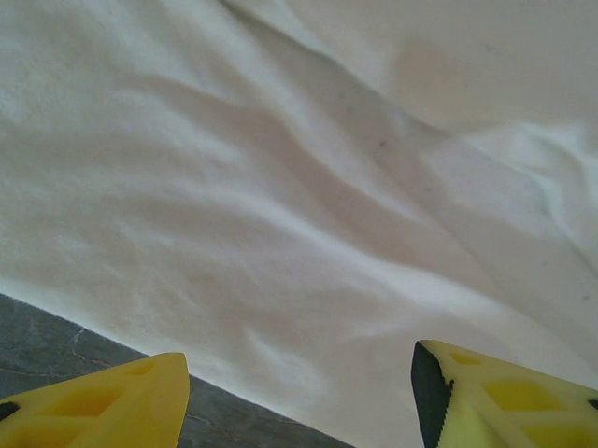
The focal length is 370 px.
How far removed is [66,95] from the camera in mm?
107

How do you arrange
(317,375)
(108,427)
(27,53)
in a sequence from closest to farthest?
(108,427) → (27,53) → (317,375)

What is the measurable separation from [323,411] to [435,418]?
9.4 centimetres

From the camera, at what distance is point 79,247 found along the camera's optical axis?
4.72 inches

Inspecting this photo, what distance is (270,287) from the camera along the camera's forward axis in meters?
0.139

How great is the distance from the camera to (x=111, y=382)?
2.84 inches

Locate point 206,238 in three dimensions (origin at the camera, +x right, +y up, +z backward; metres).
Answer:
(-0.031, -0.005, -0.128)

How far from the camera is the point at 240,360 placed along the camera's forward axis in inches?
5.73

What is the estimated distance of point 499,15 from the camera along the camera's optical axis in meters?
0.128

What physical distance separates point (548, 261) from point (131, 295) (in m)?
0.177

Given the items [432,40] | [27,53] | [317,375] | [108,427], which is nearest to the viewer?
[108,427]

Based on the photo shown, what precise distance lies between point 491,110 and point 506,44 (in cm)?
2.3

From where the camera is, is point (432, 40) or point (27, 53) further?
point (432, 40)

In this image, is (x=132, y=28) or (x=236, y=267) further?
(x=236, y=267)

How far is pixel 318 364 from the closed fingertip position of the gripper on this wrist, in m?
0.067

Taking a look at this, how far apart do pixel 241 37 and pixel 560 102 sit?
125 millimetres

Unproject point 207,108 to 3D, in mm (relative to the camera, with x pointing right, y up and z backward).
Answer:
(-27, 37, -116)

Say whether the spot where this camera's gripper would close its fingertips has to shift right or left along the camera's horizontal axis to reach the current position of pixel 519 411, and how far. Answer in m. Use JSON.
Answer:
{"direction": "right", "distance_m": 0.036}

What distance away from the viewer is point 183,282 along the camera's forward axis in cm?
13.1

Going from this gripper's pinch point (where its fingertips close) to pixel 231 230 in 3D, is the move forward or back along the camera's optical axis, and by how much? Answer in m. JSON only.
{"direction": "forward", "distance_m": 0.036}

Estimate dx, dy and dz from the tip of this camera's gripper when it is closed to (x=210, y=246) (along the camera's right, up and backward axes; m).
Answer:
(-0.031, 0.027, -0.036)

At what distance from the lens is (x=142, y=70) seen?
0.357ft

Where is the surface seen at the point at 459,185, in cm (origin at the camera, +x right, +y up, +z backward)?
(6.5, 1.6, -14.4)

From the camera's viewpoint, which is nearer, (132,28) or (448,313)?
(132,28)

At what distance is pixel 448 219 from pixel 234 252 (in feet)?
0.281

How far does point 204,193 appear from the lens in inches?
4.87

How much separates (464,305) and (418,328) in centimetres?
2.4
